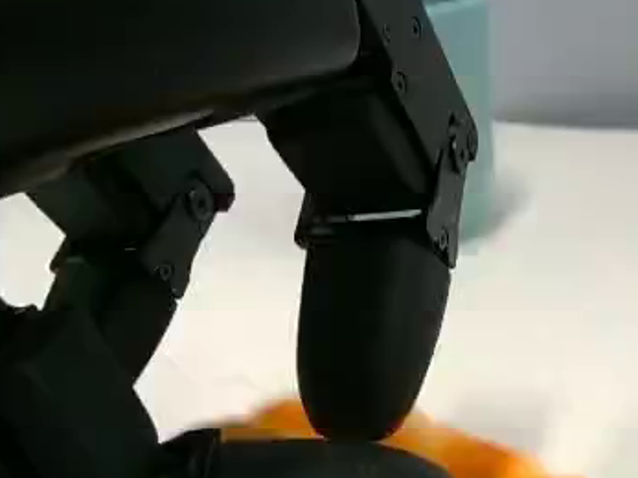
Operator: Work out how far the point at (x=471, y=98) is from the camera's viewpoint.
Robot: Roughly 27 cm.
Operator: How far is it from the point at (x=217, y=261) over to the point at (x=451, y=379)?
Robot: Roughly 15 cm.
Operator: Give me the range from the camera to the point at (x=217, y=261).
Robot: Roughly 33 cm.
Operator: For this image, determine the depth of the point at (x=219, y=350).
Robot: Roughly 26 cm.
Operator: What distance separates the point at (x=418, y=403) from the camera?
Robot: Roughly 21 cm.
